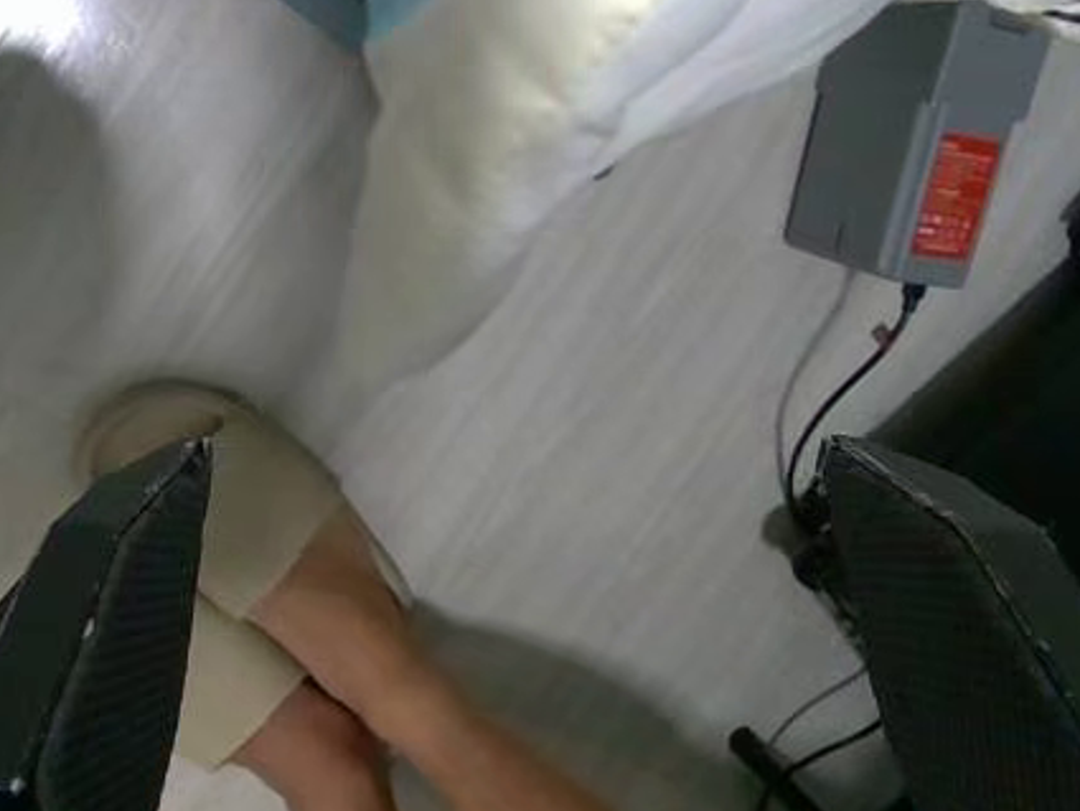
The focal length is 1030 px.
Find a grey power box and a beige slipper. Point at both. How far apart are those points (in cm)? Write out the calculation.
Grey power box: at (913, 133), depth ≈ 67.5 cm
Beige slipper: at (260, 555), depth ≈ 62.1 cm
Offset in the image plane ≈ 49.9 cm
Depth offset = 67.5 - 62.1 = 5.4 cm
Total distance = √(offset in the image plane² + depth offset²) = √(49.9² + 5.4²) = 50.2 cm
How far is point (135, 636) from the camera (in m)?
0.084
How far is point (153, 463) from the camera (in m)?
0.104
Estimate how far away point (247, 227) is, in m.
0.631
